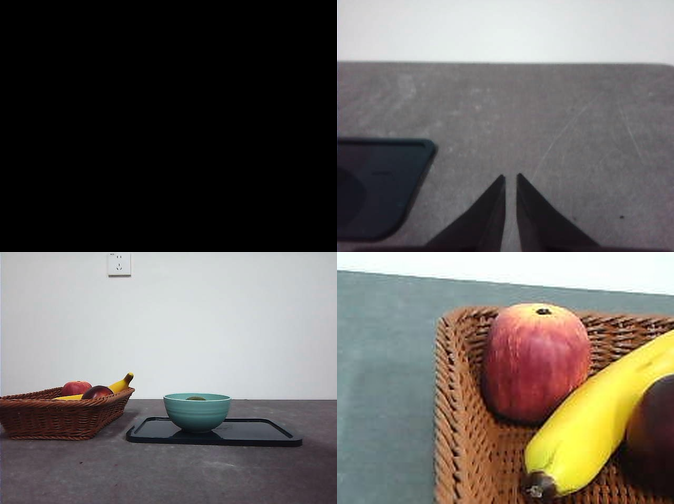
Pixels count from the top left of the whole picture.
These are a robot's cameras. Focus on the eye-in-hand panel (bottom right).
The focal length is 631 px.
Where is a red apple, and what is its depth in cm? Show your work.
Location: (535, 359)
Edge pixels: (536, 304), (536, 423)
Size in the image = 423 - 304 = 119 px
Actual size: about 7.5 cm
Depth = focal length * actual size / size in the image = 631 * 7.5 / 119 = 39.8 cm
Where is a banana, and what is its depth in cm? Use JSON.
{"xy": [631, 397], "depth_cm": 37.1}
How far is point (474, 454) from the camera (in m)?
0.322
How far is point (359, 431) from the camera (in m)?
0.411
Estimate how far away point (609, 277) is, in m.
0.718
